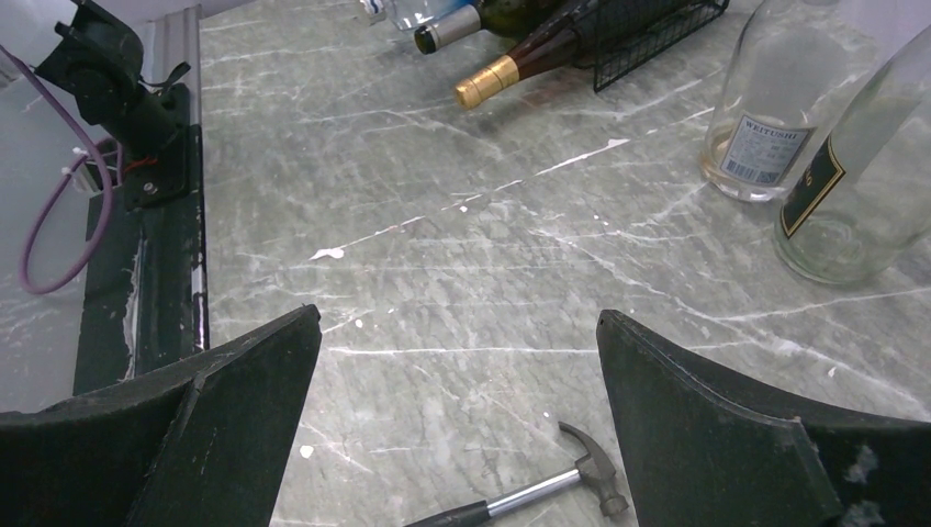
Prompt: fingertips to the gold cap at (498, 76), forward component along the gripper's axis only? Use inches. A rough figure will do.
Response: About 14 in along the axis.

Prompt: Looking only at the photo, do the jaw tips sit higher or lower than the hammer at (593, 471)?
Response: In the photo, the jaw tips appear higher than the hammer at (593, 471).

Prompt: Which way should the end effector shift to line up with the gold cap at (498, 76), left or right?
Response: Right, as far as I can tell.

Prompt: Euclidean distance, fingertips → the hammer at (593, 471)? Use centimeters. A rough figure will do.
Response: roughly 22 cm

